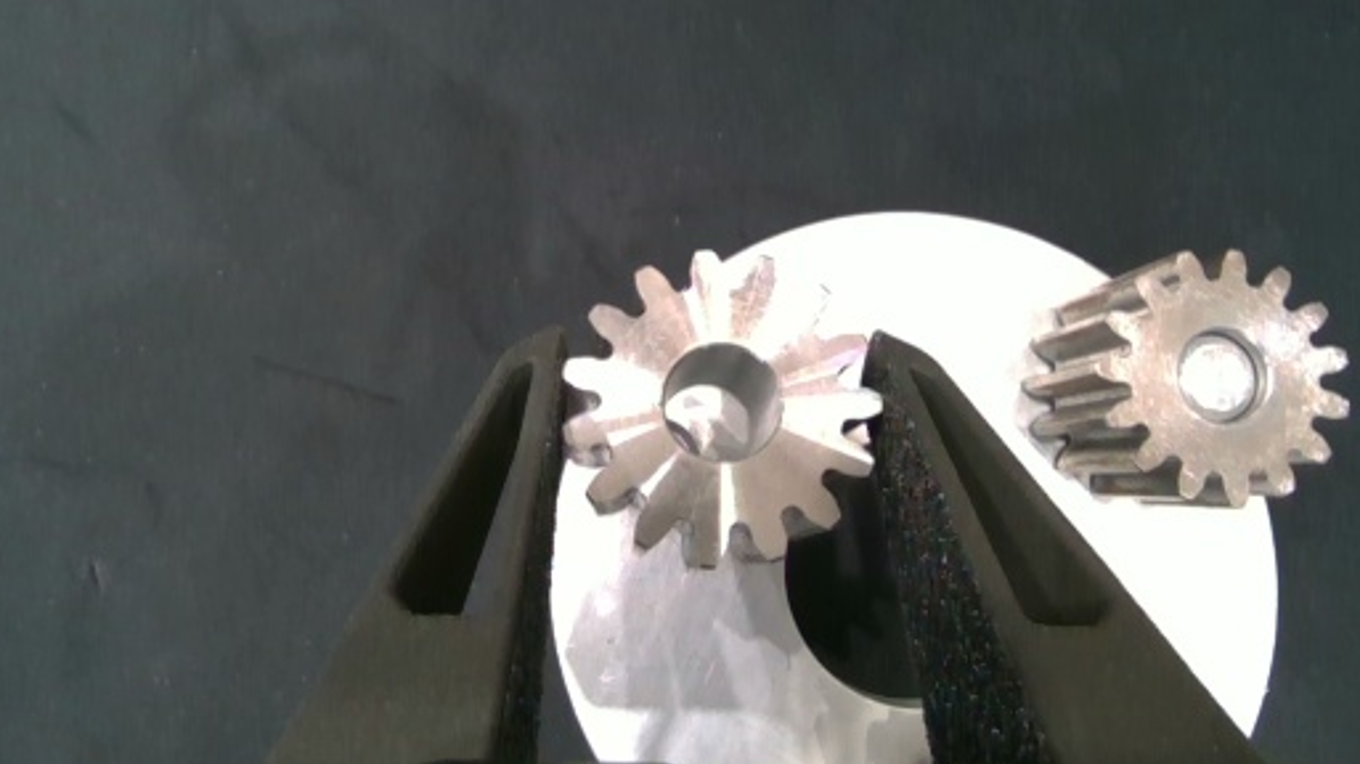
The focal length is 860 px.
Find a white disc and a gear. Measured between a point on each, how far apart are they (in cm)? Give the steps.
White disc: pixel (709, 696), depth ≈ 15.7 cm
Gear: pixel (1186, 396), depth ≈ 13.9 cm
Difference across the image ≈ 9.4 cm
Depth difference = 15.7 - 13.9 = 1.8 cm
Straight-line distance = √(difference across the image² + depth difference²) = √(9.4² + 1.8²) = 9.6 cm
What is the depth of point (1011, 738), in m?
0.074
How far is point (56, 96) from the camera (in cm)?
17.4
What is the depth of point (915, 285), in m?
0.164
